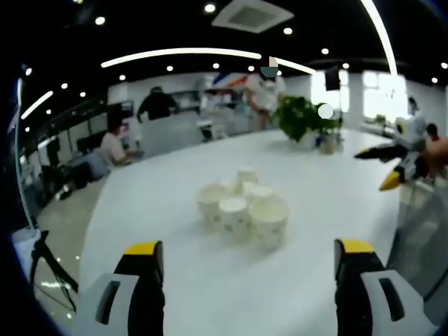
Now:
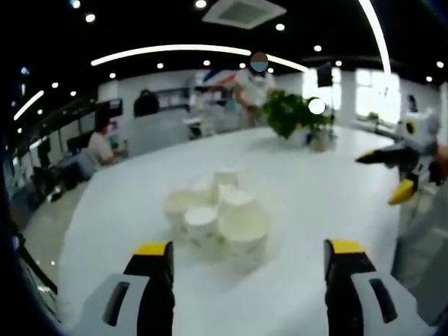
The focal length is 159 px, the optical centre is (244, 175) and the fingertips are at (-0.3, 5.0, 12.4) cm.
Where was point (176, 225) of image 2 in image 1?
[208, 216]
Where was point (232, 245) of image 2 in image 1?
[258, 228]
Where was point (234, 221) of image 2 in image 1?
[260, 208]
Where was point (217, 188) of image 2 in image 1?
[242, 184]
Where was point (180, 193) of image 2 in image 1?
[212, 186]
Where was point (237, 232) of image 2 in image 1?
[265, 216]
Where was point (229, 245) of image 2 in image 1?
[256, 228]
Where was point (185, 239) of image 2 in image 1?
[216, 226]
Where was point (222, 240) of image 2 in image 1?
[249, 225]
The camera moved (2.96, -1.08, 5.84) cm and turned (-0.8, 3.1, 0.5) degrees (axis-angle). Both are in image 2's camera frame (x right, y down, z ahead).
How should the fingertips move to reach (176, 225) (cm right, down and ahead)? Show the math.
Same point in image 1: (208, 216)
Lens distortion: too large to triangulate
Depth by eye ≈ 24.7 cm
Right of the camera ≈ -11.9 cm
Down from the camera ≈ 8.8 cm
Offset = (right, down, depth) − fingertips = (-11.9, 8.8, 24.7) − (-0.3, 5.0, 12.4) = (-11.6, 3.8, 12.3) cm
Between the fingers? no
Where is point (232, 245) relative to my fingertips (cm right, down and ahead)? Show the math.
Same point in image 1: (258, 228)
Lens distortion: too large to triangulate
Depth by eye ≈ 19.4 cm
Right of the camera ≈ -1.6 cm
Down from the camera ≈ 9.3 cm
Offset = (right, down, depth) − fingertips = (-1.6, 9.3, 19.4) − (-0.3, 5.0, 12.4) = (-1.3, 4.3, 7.0) cm
Between the fingers? no
